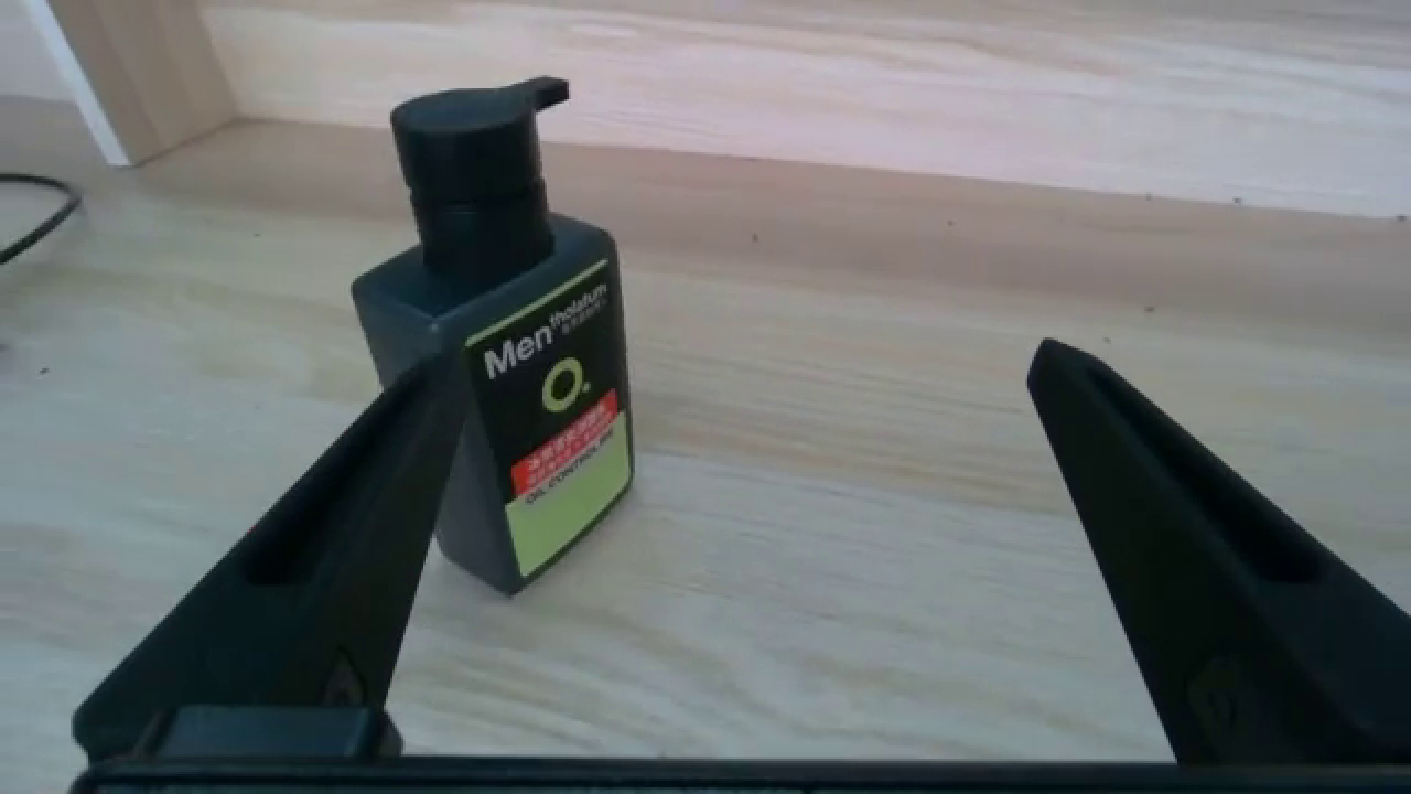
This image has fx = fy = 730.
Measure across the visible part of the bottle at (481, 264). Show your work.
Actual size ~ 13.5 cm
Endpoints: (431, 95), (566, 548)
Size in pixels = sqrt((566 - 431)**2 + (548 - 95)**2) = 473 px
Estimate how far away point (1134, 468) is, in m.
0.09
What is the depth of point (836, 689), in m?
0.21
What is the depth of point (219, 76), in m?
0.55
